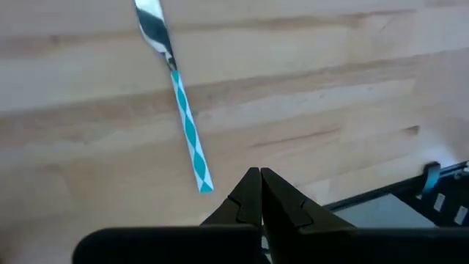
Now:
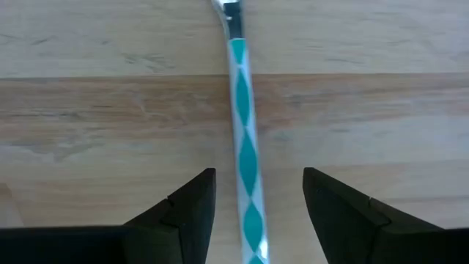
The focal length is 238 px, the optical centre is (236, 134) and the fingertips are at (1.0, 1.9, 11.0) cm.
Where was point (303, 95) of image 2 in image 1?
[213, 93]
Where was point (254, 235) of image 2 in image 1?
[201, 170]
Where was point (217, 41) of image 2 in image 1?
[164, 73]
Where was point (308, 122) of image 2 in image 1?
[218, 106]
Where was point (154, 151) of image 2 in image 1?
[139, 132]
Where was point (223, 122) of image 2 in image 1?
[174, 113]
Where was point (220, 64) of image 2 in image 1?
[167, 83]
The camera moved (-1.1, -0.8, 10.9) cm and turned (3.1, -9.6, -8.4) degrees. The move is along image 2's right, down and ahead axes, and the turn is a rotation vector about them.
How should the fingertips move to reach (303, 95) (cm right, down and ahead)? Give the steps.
Same point in image 1: (213, 93)
Lens distortion: small
With the camera's turn undone = (213, 93) rotated by (-3.1, 9.6, 8.4) degrees = (258, 106)
Parallax in x = 258 − 303 = -45 px
Pixels from centre = 258 − 236 = 22 px
Depth = (focal length × move right − pixels from centre × move ahead) ÷ parallax = (238 × (-1.1) − 22 × 10.9) ÷ (-45) = (-261.8 − 239.8) ÷ (-45) = -501.6 ÷ (-45) = 11.1 cm
Right of the camera = (x − centre x) × depth ÷ focal length = (303 − 236) × 11.1 ÷ 238 = 3.1 cm
Down from the camera = (y − centre y) × depth ÷ focal length = (95 − 134) × 11.1 ÷ 238 = -1.8 cm
From the fingertips = (right, down, depth) − fingertips = (3.1, -1.8, 11.1) − (1.0, 1.9, 11.0) = (2.1, -3.7, 0.1) cm
If I closed now, would that point be between the fingertips? no
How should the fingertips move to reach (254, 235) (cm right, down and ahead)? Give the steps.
Same point in image 1: (201, 170)
Lens distortion: small
With the camera's turn undone = (201, 170) rotated by (-3.1, 9.6, 8.4) degrees = (235, 180)
Parallax in y = 180 − 235 = -55 px
Pixels from centre = 180 − 134 = 46 px
Depth = (focal length × move down − pixels from centre × move ahead) ÷ parallax = (238 × (-0.8) − 46 × 10.9) ÷ (-55) = (-190.4 − 501.4) ÷ (-55) = -691.8 ÷ (-55) = 12.6 cm
Right of the camera = (x − centre x) × depth ÷ focal length = (254 − 236) × 12.6 ÷ 238 = 1.0 cm
Down from the camera = (y − centre y) × depth ÷ focal length = (235 − 134) × 12.6 ÷ 238 = 5.3 cm
From the fingertips = (right, down, depth) − fingertips = (1.0, 5.3, 12.6) − (1.0, 1.9, 11.0) = (0.0, 3.4, 1.6) cm
If I closed now, would that point be between the fingertips? no
